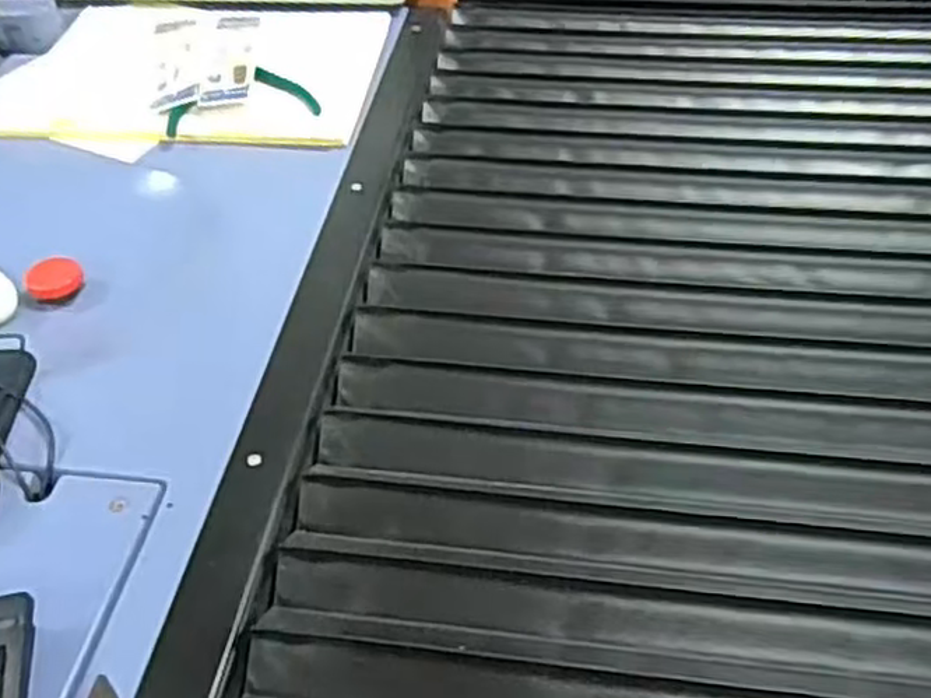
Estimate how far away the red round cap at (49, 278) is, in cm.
65.7
